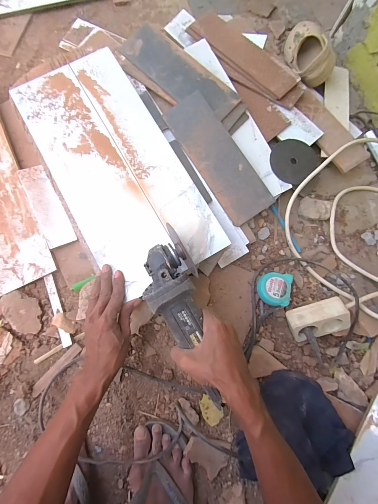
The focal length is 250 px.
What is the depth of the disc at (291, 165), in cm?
54.8
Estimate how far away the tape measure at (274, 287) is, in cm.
51.7
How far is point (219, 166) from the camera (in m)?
0.533
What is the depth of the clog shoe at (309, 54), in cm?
58.8
